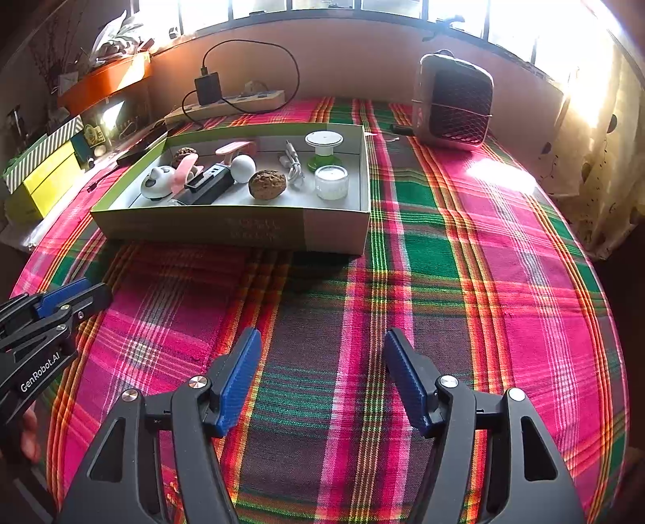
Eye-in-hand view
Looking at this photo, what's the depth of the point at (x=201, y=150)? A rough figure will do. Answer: Looks like 10 in.
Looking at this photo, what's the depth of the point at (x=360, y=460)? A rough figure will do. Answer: Looks like 3 in.
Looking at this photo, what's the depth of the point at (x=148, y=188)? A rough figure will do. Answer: Looks like 8 in.
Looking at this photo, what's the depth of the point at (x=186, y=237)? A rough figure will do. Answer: Looks like 6 in.
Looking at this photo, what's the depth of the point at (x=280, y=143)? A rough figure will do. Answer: Looks like 10 in.
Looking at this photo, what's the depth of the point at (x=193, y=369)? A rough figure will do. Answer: Looks like 4 in.
